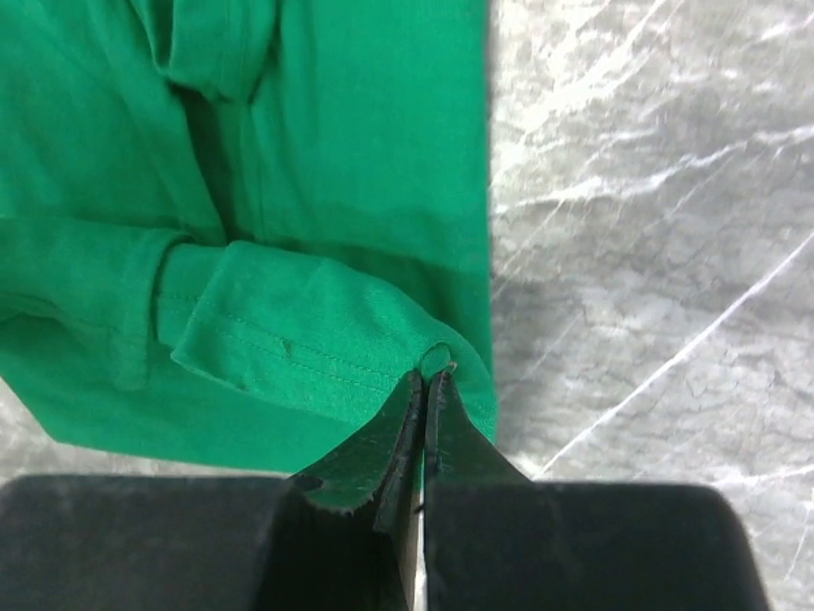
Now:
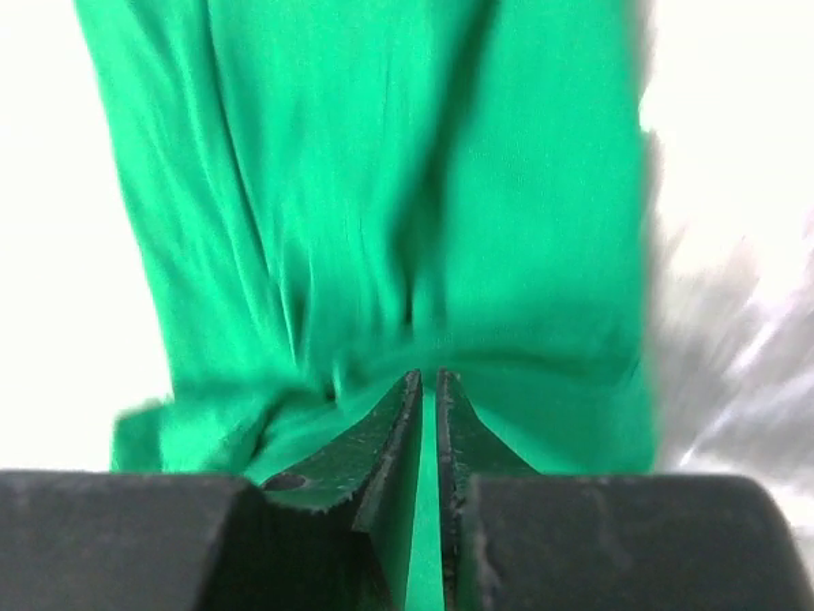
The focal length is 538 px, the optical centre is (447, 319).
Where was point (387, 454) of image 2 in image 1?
on the gripper
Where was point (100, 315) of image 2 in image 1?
out of view
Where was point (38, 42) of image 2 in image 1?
out of view
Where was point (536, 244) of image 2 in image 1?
out of view
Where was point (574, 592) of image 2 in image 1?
on the gripper
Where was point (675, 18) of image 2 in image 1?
out of view
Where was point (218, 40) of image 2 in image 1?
out of view
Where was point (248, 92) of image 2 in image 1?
out of view
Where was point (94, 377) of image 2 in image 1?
out of view
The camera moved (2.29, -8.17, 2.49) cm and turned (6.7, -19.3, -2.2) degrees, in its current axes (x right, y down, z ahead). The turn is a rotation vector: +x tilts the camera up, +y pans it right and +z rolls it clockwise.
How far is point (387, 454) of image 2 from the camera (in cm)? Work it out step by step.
Match in image 1: it moves with the camera, so can't triangulate
Depth ~ 9.9 cm
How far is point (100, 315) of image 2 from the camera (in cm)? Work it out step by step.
Match in image 1: out of view, so can't triangulate
Depth ~ 28.2 cm
